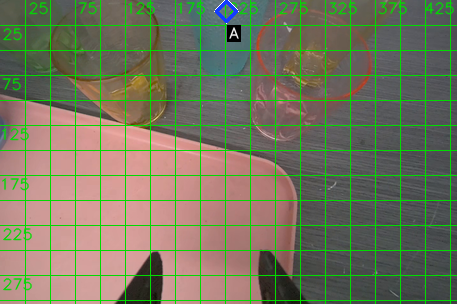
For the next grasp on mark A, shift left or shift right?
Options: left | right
right
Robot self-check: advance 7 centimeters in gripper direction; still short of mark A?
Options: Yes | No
Yes
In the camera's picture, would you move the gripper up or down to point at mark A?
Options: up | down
up
